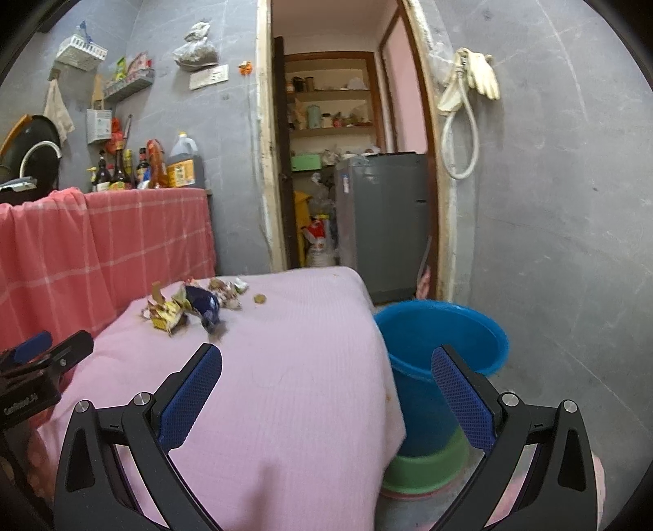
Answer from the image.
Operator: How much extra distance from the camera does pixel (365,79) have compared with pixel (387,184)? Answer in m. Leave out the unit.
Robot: 0.56
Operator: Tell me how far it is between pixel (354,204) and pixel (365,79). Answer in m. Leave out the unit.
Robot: 1.56
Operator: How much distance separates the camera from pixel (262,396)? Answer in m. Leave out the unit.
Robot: 0.19
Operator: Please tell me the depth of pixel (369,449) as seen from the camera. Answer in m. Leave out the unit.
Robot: 0.16
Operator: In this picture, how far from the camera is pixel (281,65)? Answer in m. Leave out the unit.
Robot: 1.38
